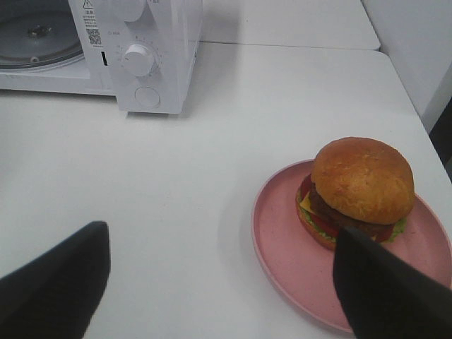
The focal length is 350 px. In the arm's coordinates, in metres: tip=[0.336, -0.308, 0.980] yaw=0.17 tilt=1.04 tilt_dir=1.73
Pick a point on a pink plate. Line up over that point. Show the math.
Pink plate: pixel (275, 234)
Going straight down, the gripper lands: below the image
Gap right in the image ≈ 0.067 m
Gap up in the image ≈ 0.123 m
Image right, in the arm's axes = (cos(yaw), sin(yaw)) = (cos(0.17), sin(0.17)) = (0.986, 0.169)
Image up, in the arm's axes = (-sin(yaw), cos(yaw)) = (-0.169, 0.986)
Move = gap right × image right + gap up × image up = 0.067 × (0.986, 0.169) + 0.123 × (-0.169, 0.986) = (0.045, 0.133) m
Goal = tip + move = (0.336, -0.308) + (0.045, 0.133) = (0.381, -0.175) m
Distance to move = √(0.045² + 0.133²) = 0.140 m
Lined up before the move (within 0.02 m)? 0.140 ≥ 0.02, so no
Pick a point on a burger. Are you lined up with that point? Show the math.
Burger: pixel (361, 189)
Going straight down, the gripper lands: below the image
Gap right in the image ≈ 0.133 m
Gap up in the image ≈ 0.128 m
Image right, in the arm's axes = (cos(yaw), sin(yaw)) = (cos(0.17), sin(0.17)) = (0.986, 0.169)
Image up, in the arm's axes = (-sin(yaw), cos(yaw)) = (-0.169, 0.986)
Move = gap right × image right + gap up × image up = 0.133 × (0.986, 0.169) + 0.128 × (-0.169, 0.986) = (0.110, 0.149) m
Goal = tip + move = (0.336, -0.308) + (0.110, 0.149) = (0.446, -0.159) m
Distance to move = √(0.110² + 0.149²) = 0.185 m
Lined up (within 0.02 m)? 0.185 ≥ 0.02, so no
